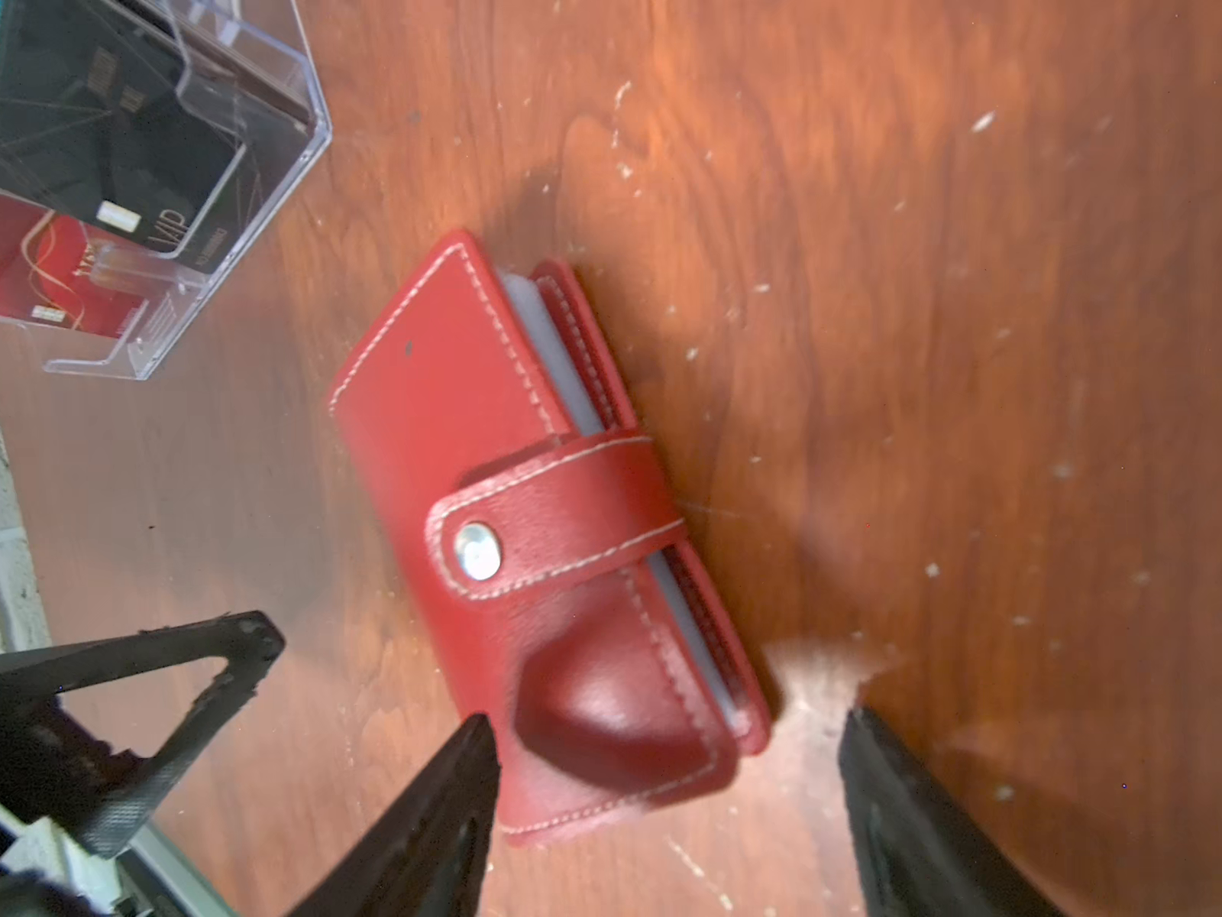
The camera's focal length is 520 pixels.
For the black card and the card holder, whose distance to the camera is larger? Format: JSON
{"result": "black card"}
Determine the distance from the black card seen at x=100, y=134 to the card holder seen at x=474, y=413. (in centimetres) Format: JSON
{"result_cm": 15.2}
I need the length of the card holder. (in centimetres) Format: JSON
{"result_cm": 10.5}
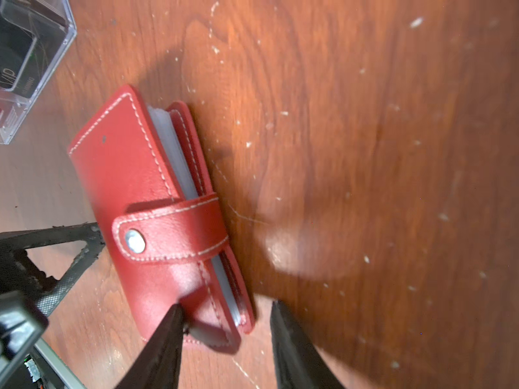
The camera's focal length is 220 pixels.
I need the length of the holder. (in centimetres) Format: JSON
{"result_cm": 10.2}
